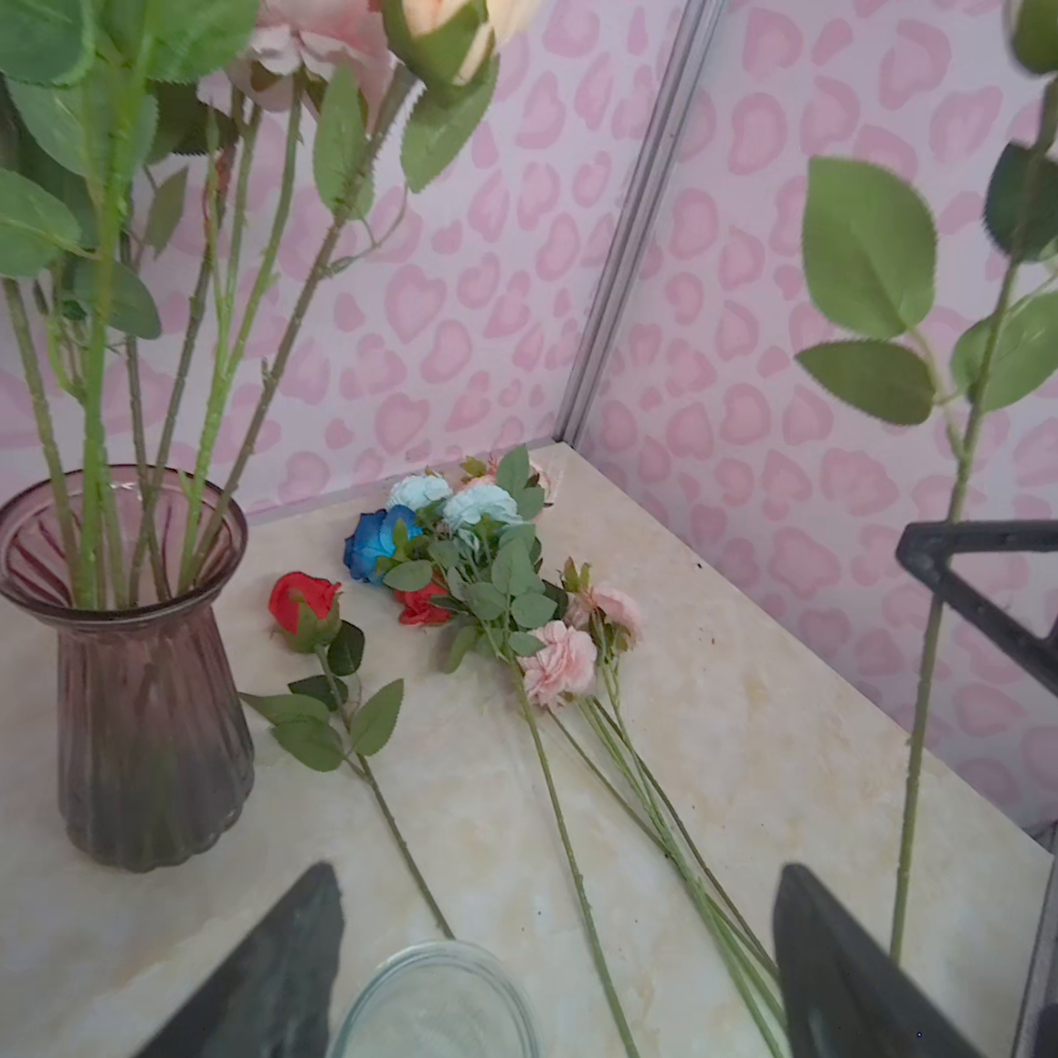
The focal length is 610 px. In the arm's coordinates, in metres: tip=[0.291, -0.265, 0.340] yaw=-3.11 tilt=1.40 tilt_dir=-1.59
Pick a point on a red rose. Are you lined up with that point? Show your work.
Red rose: pixel (303, 599)
Spot straight below the gripper: below the picture
Offset right in the picture ≈ -0.120 m
Offset up in the picture ≈ 0.321 m
Picture right, in the arm's axes = (cos(yaw), sin(yaw)) = (cos(-3.11), sin(-3.11)) = (-1.000, -0.032)
Picture up, in the arm's axes = (-sin(yaw), cos(yaw)) = (0.032, -1.000)
Move = offset right · picture right + offset up · picture up = -0.120 · (-1.000, -0.032) + 0.321 · (0.032, -1.000) = (0.130, -0.317) m
Goal = tip + move = (0.291, -0.265) + (0.130, -0.317) = (0.421, -0.582) m
Distance to move = √(0.130² + (-0.317)²) = 0.343 m
Lined up (within 0.02 m)? 0.343 ≥ 0.02, so no
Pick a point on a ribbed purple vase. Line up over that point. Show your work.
Ribbed purple vase: pixel (151, 721)
Spot straight below the gripper: below the picture
Offset right in the picture ≈ -0.145 m
Offset up in the picture ≈ 0.153 m
Picture right, in the arm's axes = (cos(yaw), sin(yaw)) = (cos(-3.11), sin(-3.11)) = (-1.000, -0.032)
Picture up, in the arm's axes = (-sin(yaw), cos(yaw)) = (0.032, -1.000)
Move = offset right · picture right + offset up · picture up = -0.145 · (-1.000, -0.032) + 0.153 · (0.032, -1.000) = (0.150, -0.148) m
Goal = tip + move = (0.291, -0.265) + (0.150, -0.148) = (0.441, -0.413) m
Distance to move = √(0.150² + (-0.148)²) = 0.211 m
Already lined up (within 0.02 m)? 0.211 ≥ 0.02, so no
